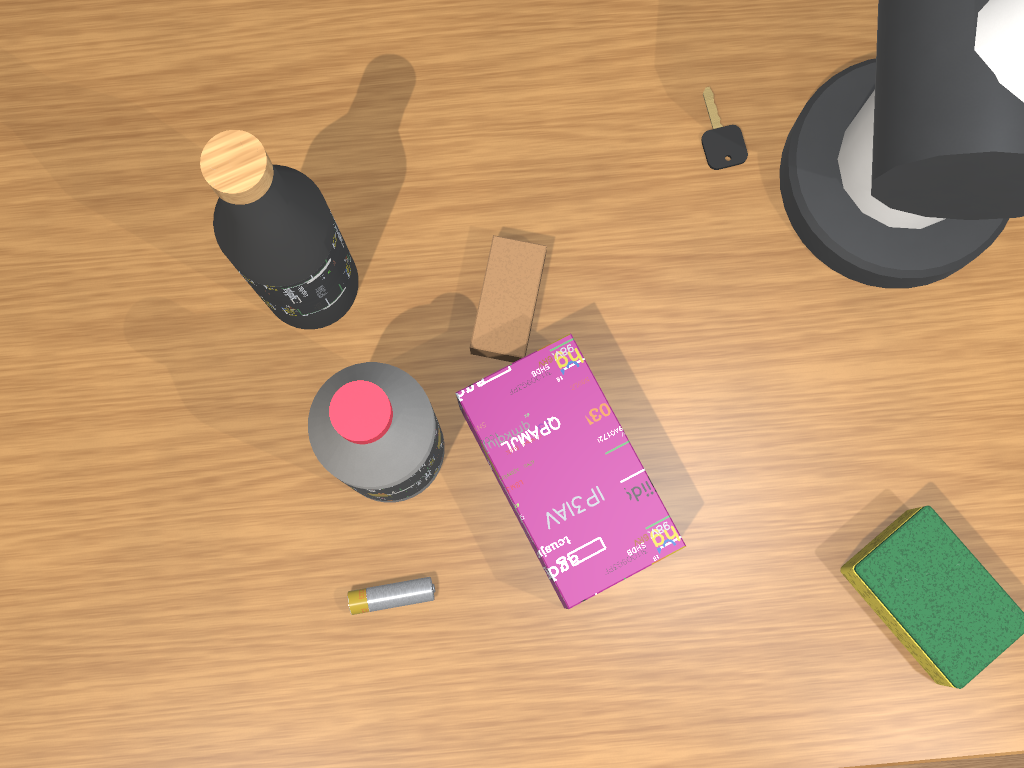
Query: Find the depth of the sponge at x=935, y=597.
Result: Approximately 75 cm.
Query: Find the depth of the bottle at x=376, y=432.
Result: Approximately 64 cm.
Query: Find the depth of pixel x=969, y=252.
Result: Approximately 79 cm.
